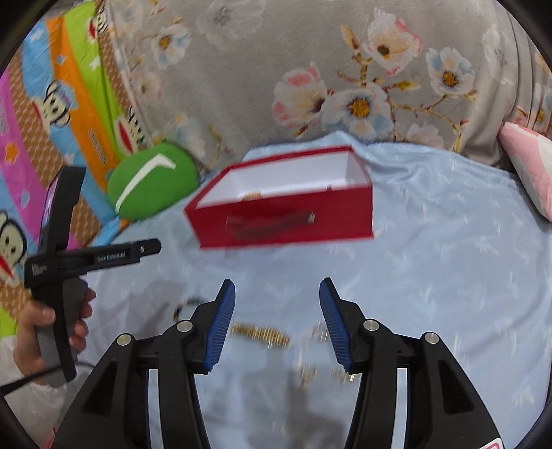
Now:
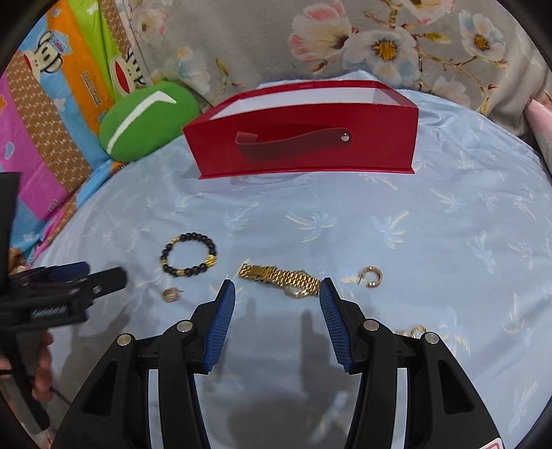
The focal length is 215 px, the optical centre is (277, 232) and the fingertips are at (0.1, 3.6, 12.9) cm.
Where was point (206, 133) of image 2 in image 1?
[202, 215]
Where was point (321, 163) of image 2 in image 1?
[295, 237]
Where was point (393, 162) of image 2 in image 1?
[354, 231]
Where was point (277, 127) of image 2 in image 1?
[258, 212]
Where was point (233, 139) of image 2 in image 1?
[224, 221]
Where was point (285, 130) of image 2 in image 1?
[264, 215]
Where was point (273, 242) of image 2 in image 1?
[256, 307]
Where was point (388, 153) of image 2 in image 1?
[349, 225]
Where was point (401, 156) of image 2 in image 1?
[361, 227]
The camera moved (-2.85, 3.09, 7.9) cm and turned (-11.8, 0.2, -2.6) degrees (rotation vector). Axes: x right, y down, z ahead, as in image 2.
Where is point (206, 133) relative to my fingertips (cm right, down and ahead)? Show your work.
Same point in image 1: (202, 215)
Lens distortion: too large to triangulate
Depth ≈ 26.7 cm
Right of the camera ≈ -10.0 cm
Down from the camera ≈ -13.9 cm
From the fingertips = (right, down, depth) - fingertips = (-10.0, -13.9, 26.7) - (0.1, 3.6, 12.9) = (-10.1, -17.5, 13.8) cm
Between the fingers? no
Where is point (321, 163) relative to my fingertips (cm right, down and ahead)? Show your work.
Same point in image 1: (295, 237)
Lens distortion: too large to triangulate
Depth ≈ 27.2 cm
Right of the camera ≈ 5.9 cm
Down from the camera ≈ -9.2 cm
From the fingertips = (right, down, depth) - fingertips = (5.9, -9.2, 27.2) - (0.1, 3.6, 12.9) = (5.8, -12.8, 14.3) cm
Between the fingers? no
